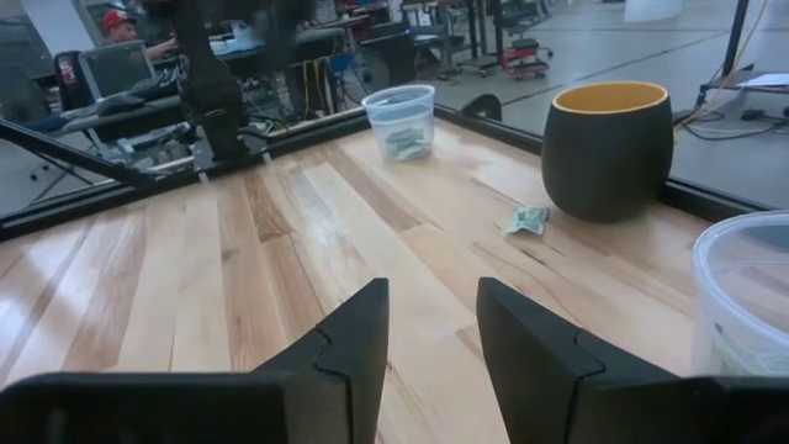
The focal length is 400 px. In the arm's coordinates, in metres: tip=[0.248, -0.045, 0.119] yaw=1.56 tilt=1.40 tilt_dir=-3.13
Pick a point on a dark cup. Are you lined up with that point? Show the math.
Dark cup: pixel (609, 130)
Going straight down, the gripper lands: below the picture
Offset right in the picture ≈ 0.150 m
Offset up in the picture ≈ 0.216 m
Picture right, in the arm's axes = (cos(yaw), sin(yaw)) = (cos(1.56), sin(1.56)) = (0.011, 1.000)
Picture up, in the arm's axes = (-sin(yaw), cos(yaw)) = (-1.000, 0.011)
Move = offset right · picture right + offset up · picture up = 0.150 · (0.011, 1.000) + 0.216 · (-1.000, 0.011) = (-0.214, 0.152) m
Goal = tip + move = (0.248, -0.045) + (-0.214, 0.152) = (0.034, 0.107) m
Distance to move = √((-0.214)² + 0.152²) = 0.262 m
Lined up (within 0.02 m)? 0.262 ≥ 0.02, so no
